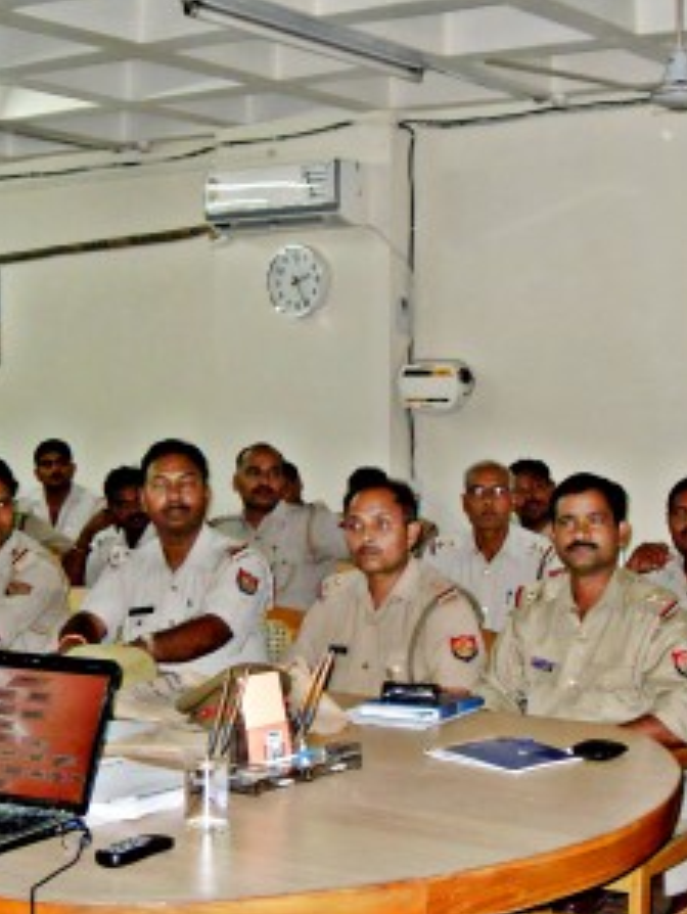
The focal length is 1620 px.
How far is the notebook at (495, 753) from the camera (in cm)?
315.4
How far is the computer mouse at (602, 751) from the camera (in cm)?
316.6
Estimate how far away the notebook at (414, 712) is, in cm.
356.9
